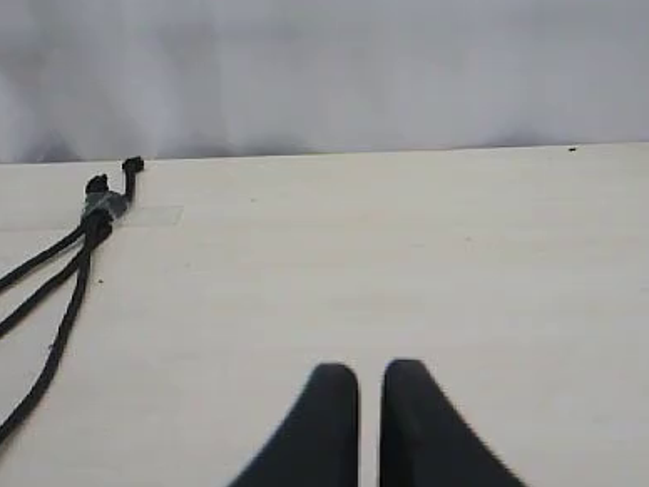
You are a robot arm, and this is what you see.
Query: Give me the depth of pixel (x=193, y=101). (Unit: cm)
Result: 73.5 cm
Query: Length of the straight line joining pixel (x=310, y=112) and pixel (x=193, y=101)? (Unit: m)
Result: 0.105 m
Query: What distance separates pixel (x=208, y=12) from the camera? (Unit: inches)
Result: 27.3 in
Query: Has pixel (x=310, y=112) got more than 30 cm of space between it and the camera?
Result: yes
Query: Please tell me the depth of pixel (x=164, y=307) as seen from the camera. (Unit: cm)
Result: 53.6 cm
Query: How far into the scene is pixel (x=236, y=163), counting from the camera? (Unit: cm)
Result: 74.0 cm
